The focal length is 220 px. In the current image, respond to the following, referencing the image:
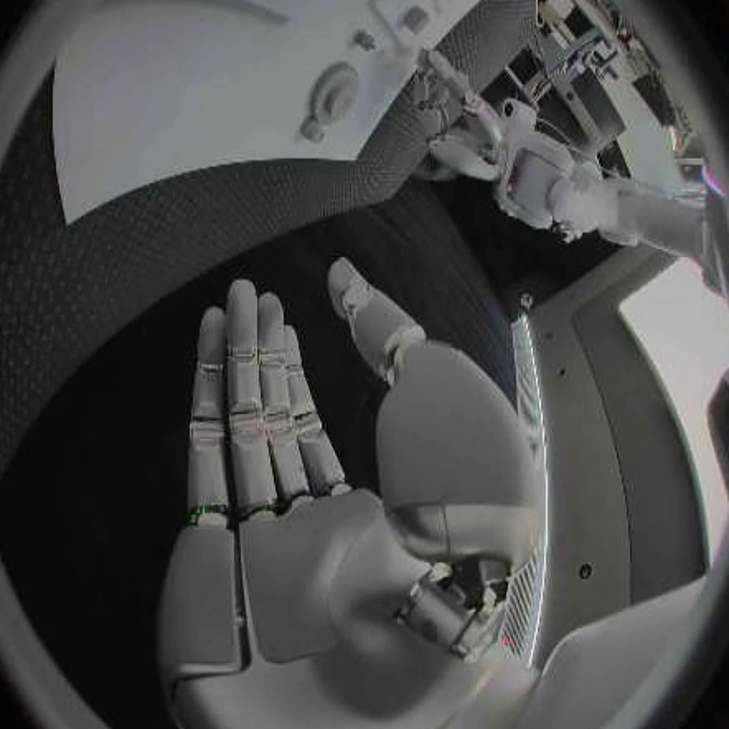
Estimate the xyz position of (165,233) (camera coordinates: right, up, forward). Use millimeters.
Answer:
(-183, 99, 141)

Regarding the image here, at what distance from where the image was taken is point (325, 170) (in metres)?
0.30

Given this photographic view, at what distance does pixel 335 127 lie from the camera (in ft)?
0.73

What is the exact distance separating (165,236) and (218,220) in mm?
66

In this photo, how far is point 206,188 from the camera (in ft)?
0.50

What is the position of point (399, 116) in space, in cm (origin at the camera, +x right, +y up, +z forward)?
(7.2, 36.8, 31.1)

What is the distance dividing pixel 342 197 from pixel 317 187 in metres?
0.12

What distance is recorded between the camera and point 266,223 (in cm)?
28.1

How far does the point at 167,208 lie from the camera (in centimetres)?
12.6

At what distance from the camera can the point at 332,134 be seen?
0.749 ft

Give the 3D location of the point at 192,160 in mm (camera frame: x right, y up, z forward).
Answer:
(-133, 129, 112)

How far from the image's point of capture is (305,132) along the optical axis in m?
0.18

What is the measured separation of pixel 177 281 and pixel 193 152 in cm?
13.5

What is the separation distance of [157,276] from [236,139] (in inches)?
5.43

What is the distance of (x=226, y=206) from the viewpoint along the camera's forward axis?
0.19 m

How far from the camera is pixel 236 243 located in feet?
0.83
